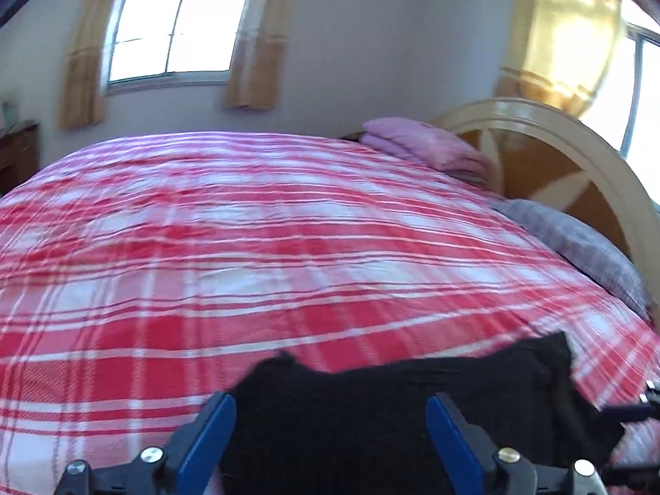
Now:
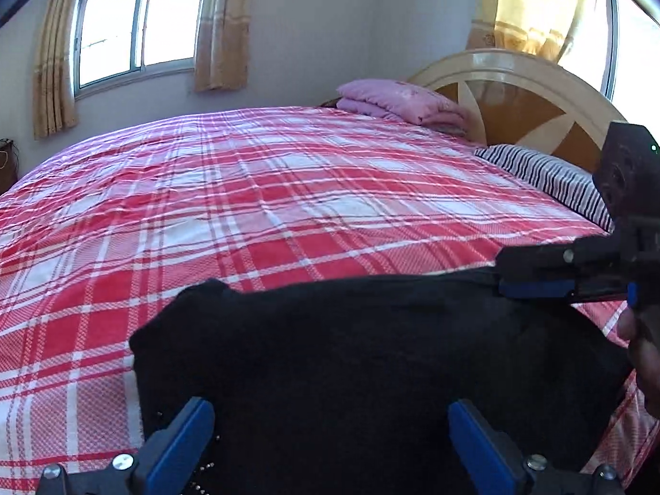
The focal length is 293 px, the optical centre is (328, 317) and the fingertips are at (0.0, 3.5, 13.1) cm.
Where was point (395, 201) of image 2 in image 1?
[426, 266]
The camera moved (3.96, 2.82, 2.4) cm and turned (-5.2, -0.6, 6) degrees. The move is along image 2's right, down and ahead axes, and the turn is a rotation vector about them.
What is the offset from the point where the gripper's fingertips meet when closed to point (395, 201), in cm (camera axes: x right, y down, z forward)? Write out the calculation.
In image 1: (426, 266)
Lens distortion: small
Corrected for the turn = (426, 266) rotated by (5.2, 0.6, -6) degrees = (424, 227)
Parallax in x = 424 - 395 = 29 px
Pixels from centre = 424 - 328 = 96 px
Depth = (focal length * move right - pixels from centre * move ahead) / parallax = (293 * 3.96 - 96 * 2.4) / 29 = (1160.28 - 230.4) / 29 = 929.88 / 29 = 32.1 cm
Right of the camera ≈ 7.9 cm
Down from the camera ≈ -13.7 cm
From the fingertips = (right, down, depth) - fingertips = (7.9, -13.7, 32.1) - (0.0, 3.5, 13.1) = (7.9, -17.2, 19.0) cm
Between the fingers? no
